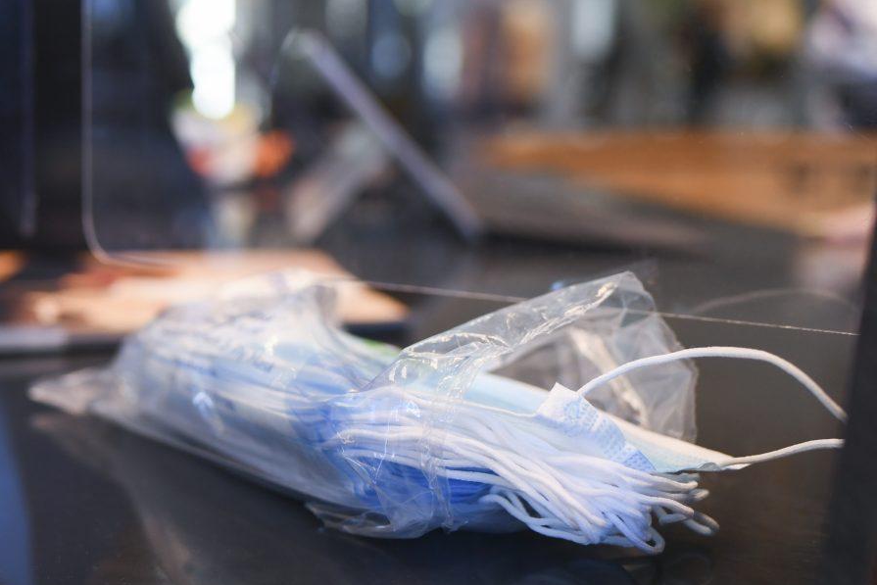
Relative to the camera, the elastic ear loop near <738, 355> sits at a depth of 18.9 in.
